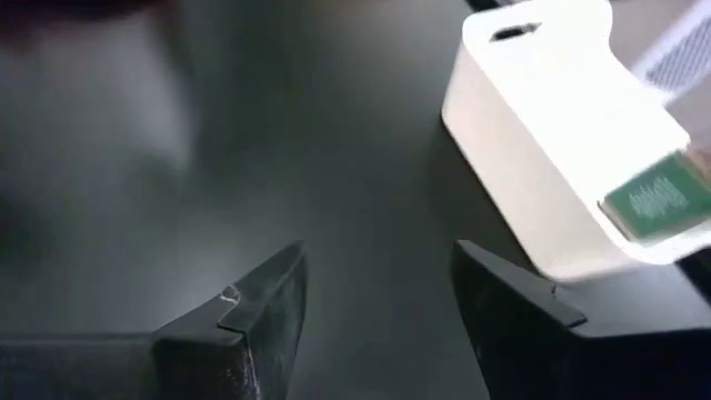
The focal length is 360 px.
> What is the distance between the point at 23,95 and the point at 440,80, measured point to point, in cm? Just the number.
35.9
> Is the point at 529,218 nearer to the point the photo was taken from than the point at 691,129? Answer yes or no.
yes
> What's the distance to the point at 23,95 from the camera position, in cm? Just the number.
29.6
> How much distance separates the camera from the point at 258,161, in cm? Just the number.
28.6
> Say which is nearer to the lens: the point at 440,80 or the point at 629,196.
point at 629,196
